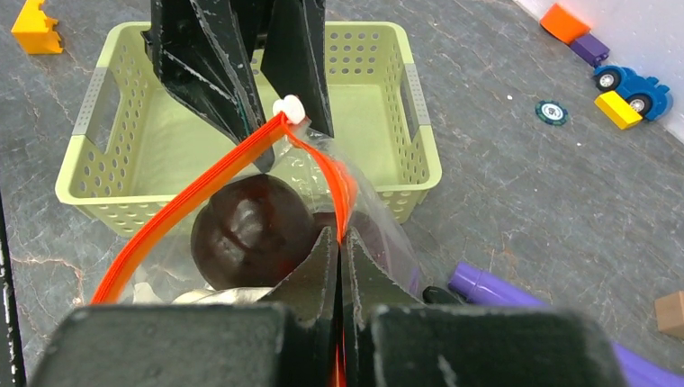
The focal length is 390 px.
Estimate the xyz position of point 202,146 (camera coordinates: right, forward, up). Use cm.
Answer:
(-14.7, 41.2, 5.0)

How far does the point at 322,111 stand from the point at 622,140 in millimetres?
427

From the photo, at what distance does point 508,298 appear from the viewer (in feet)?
1.044

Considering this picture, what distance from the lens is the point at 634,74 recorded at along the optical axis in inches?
19.23

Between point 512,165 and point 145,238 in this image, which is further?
point 512,165

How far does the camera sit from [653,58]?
19.13 inches

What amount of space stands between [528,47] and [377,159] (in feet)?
0.997

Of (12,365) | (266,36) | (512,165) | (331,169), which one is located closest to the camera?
(331,169)

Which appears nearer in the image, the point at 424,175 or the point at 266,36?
the point at 266,36

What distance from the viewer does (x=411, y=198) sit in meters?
0.319

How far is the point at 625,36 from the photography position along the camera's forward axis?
19.90 inches

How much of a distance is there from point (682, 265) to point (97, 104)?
22.38 inches

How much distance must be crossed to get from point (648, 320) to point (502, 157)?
20.3cm

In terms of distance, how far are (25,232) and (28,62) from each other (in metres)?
0.234

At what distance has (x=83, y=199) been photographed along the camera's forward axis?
0.922ft

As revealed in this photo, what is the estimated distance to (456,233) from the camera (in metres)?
0.380

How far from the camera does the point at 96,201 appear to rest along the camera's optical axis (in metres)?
0.281

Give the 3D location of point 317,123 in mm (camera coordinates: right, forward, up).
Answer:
(-14, 214, 38)

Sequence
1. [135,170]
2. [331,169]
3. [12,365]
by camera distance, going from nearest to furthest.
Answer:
[331,169], [12,365], [135,170]

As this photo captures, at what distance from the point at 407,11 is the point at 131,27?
36.6 cm

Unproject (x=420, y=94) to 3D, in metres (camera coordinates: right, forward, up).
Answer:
(0.073, 0.357, 0.092)

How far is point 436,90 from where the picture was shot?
0.480m

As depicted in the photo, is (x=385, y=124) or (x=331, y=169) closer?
(x=331, y=169)
